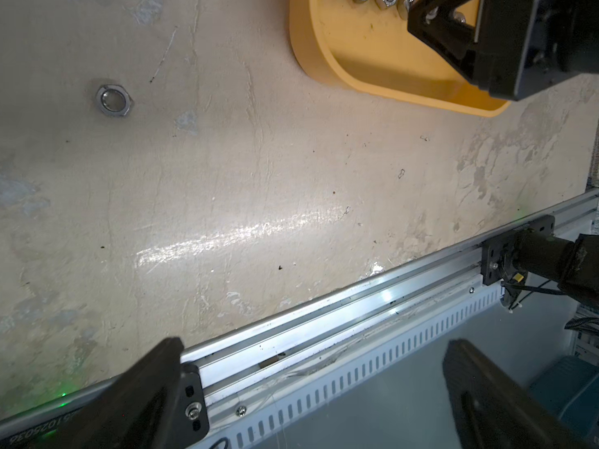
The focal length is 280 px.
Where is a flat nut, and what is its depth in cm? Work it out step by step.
Position in the image: (113, 100)
Endpoints: (112, 115), (116, 85)
Size in pixels = √((116 − 112)² + (115 − 85)²) = 30 px
True size ≈ 1.9 cm
Distance from the camera = focal length × true size ÷ size in pixels = 280 × 1.9 ÷ 30 = 17.7 cm
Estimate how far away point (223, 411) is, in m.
0.261
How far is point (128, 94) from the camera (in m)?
0.181
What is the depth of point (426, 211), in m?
0.348
